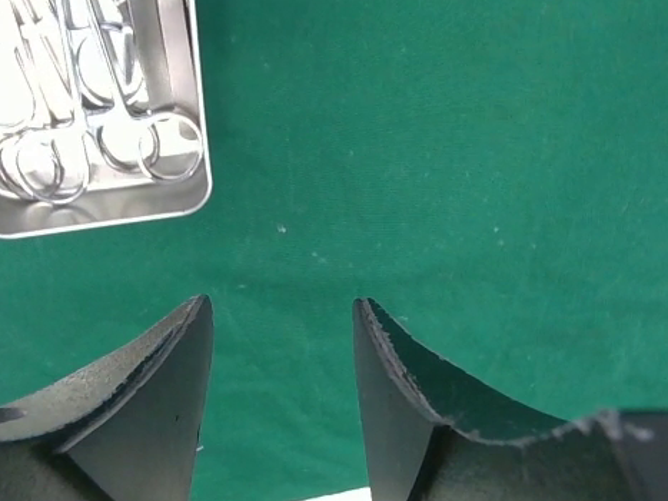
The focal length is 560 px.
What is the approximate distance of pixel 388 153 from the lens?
10.30 inches

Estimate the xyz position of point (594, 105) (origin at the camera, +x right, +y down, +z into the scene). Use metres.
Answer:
(0.128, -0.072, 0.282)

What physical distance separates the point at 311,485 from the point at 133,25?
1.046 feet

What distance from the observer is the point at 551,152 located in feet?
0.954

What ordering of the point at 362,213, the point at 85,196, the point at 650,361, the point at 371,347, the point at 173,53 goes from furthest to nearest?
the point at 650,361
the point at 362,213
the point at 85,196
the point at 173,53
the point at 371,347

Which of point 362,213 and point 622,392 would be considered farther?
point 622,392

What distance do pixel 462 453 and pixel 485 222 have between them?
264mm

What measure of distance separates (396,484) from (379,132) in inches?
7.50

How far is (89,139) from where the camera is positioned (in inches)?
8.45

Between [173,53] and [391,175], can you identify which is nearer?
[173,53]

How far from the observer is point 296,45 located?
0.723ft

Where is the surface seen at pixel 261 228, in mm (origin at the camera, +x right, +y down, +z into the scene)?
(-34, -10, 263)

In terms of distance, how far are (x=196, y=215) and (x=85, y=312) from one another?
7.3 cm

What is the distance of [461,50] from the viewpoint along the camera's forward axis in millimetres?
244

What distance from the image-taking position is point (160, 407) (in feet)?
0.314

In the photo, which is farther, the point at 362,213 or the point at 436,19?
the point at 362,213

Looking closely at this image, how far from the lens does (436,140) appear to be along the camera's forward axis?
26.6cm

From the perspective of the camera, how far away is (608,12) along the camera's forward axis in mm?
255

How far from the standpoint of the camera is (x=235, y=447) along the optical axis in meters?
0.346

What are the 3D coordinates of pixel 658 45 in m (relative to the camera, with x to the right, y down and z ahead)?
(0.155, -0.098, 0.274)

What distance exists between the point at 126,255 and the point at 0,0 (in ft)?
0.366

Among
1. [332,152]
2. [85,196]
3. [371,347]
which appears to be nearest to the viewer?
[371,347]

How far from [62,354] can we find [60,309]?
0.028 meters
